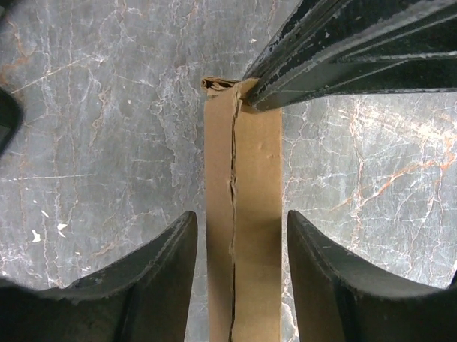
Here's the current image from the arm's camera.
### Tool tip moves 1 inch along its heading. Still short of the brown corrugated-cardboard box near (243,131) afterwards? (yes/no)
No.

